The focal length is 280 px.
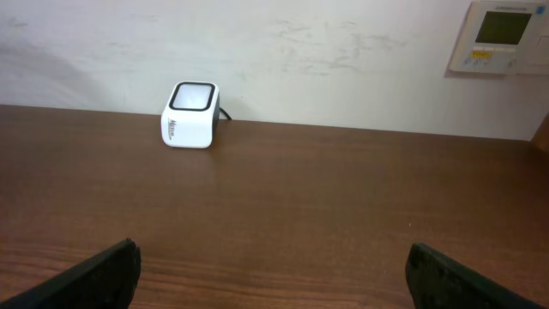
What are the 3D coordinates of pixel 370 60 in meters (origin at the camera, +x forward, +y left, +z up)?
(0.549, -0.194, 0.184)

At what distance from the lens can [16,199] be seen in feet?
1.183

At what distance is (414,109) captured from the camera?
0.596 metres

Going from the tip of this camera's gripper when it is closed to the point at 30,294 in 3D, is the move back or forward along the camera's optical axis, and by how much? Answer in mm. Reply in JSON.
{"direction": "back", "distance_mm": 35}

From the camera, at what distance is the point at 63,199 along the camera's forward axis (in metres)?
0.366

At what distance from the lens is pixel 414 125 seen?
2.021 ft

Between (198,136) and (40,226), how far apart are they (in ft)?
0.813

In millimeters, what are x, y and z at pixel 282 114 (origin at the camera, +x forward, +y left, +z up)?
(619, -24, 86)

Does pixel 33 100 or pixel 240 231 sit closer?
pixel 240 231

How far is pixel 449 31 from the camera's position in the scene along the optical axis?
0.515 meters

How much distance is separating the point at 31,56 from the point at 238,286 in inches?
25.94

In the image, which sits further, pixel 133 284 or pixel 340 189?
pixel 340 189

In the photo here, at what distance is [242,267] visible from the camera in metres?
0.290

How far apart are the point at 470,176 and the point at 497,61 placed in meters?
0.245

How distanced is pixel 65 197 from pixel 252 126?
0.353 meters

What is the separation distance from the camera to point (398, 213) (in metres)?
0.380

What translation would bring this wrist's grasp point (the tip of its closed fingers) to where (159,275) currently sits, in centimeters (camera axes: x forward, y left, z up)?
(18.1, 11.1, -8.7)

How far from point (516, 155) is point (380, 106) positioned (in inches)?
11.27

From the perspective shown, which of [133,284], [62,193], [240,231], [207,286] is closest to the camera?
[133,284]

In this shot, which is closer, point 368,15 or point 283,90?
point 368,15

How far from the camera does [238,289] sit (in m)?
0.267

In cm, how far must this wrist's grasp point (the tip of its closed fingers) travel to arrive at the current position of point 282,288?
20.1

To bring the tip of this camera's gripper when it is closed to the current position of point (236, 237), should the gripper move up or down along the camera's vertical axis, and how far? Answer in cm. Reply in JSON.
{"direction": "down", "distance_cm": 6.3}

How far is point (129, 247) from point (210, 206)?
0.939 feet

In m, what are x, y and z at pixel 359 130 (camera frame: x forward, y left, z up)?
(0.624, -0.197, 0.053)

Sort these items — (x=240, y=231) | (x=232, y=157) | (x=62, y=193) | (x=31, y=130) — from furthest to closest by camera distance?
(x=31, y=130) → (x=232, y=157) → (x=62, y=193) → (x=240, y=231)

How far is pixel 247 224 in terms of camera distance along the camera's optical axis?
1.132 feet
